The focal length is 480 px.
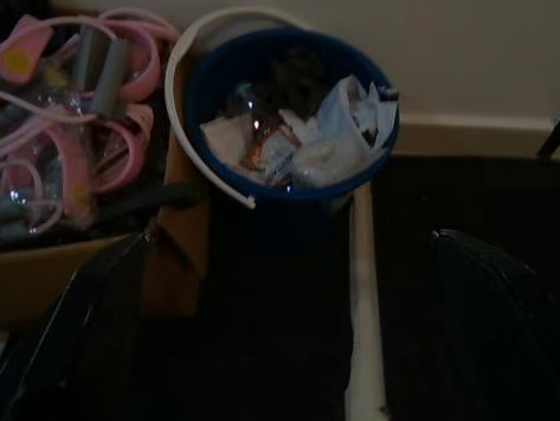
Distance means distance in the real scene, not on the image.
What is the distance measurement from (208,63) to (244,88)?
6.4 centimetres

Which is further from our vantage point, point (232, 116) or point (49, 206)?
point (232, 116)

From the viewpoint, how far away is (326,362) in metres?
0.773

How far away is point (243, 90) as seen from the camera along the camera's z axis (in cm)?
71.6

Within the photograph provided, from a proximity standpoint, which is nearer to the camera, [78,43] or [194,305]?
[78,43]

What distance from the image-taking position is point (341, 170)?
637 millimetres

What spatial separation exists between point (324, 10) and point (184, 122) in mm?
284

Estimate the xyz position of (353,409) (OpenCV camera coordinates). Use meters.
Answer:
(0.108, 0.293, 0.738)

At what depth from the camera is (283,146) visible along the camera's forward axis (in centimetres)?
67.6

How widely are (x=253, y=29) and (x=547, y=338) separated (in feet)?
2.400

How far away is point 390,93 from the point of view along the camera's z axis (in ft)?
2.195

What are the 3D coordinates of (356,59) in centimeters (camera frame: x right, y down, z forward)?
(11.4, -22.3, 71.0)

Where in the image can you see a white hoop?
(185, 46)

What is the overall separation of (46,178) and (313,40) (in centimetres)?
42.2

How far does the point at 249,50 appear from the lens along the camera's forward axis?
2.339 feet

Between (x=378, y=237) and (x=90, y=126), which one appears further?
(x=378, y=237)

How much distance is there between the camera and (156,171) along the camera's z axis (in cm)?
61.9

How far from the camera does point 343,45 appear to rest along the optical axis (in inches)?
27.99
